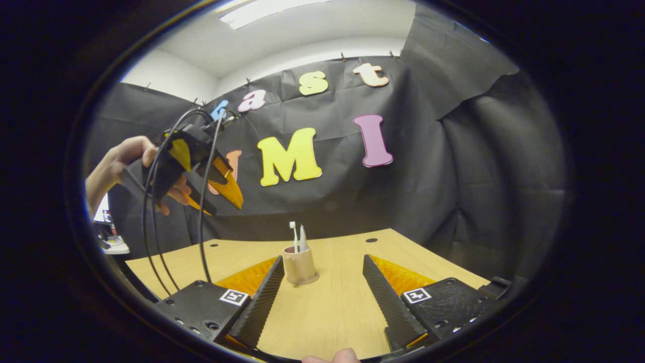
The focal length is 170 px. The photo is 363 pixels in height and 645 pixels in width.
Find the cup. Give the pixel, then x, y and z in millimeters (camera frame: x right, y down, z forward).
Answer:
[300, 264], at (-60, 226, 363)

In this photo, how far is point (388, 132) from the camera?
71.7 centimetres

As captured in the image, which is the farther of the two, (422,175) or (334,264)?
(422,175)

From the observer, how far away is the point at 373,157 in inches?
28.41

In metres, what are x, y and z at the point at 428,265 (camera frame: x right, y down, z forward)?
(0.262, 0.225, 0.291)

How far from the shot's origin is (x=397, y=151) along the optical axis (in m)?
0.708

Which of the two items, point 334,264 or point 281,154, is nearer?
point 334,264

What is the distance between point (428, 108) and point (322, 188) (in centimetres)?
79.6

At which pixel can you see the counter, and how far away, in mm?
[332,302], 244 mm

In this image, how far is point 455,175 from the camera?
0.599m

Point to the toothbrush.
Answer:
(294, 235)

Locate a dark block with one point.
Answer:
(496, 287)

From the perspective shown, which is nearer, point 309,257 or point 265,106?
point 309,257

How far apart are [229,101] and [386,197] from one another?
1453 mm

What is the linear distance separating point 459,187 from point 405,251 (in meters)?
0.486

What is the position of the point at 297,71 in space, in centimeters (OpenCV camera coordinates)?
(-20.2, -98.9, 91.2)

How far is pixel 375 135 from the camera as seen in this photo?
28.60 inches

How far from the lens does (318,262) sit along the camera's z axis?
1.557 feet

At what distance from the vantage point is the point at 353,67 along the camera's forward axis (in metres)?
0.827

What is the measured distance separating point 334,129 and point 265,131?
0.435 meters

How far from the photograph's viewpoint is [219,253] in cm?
60.1
